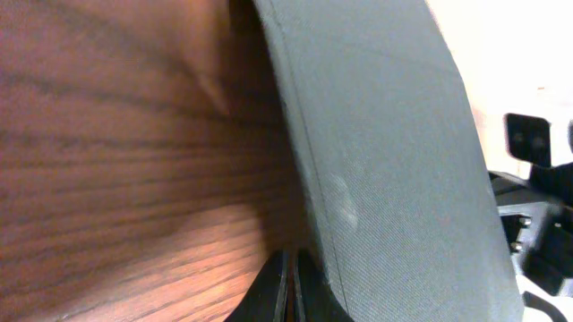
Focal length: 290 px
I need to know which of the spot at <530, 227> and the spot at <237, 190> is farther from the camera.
The spot at <530, 227>
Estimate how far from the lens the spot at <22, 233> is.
7.0cm
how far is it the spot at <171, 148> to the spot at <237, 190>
3.2cm
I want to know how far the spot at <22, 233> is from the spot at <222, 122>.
6.4cm
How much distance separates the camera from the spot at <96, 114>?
7.9cm
